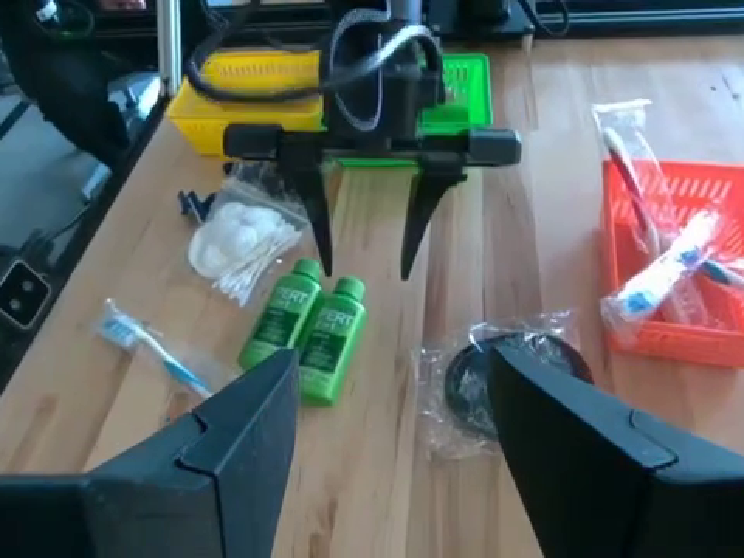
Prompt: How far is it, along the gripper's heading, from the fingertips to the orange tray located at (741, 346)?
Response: The forward distance from the fingertips along the approach axis to the orange tray is 0.170 m.

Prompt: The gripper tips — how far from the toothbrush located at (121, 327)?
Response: From the end effector fingertips to the toothbrush located at (121, 327) it is 0.337 m.

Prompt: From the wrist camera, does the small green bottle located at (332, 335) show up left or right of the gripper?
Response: To bring the tool in line with the small green bottle located at (332, 335), nudge it left.

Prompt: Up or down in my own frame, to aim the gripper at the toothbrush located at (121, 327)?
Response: In the gripper's frame, the vertical direction toward the toothbrush located at (121, 327) is down.

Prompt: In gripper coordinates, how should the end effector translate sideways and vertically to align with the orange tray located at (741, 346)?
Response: The in-plane displacement from the gripper axis to the orange tray located at (741, 346) amounts to 0.223 m right and 0.088 m down.

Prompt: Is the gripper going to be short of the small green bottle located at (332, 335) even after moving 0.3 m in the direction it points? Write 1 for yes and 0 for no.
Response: 0

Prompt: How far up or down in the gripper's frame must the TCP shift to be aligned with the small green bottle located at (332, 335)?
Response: The TCP, moving up or down in the end effector's frame to center on the small green bottle located at (332, 335), needs to go 0.107 m down.

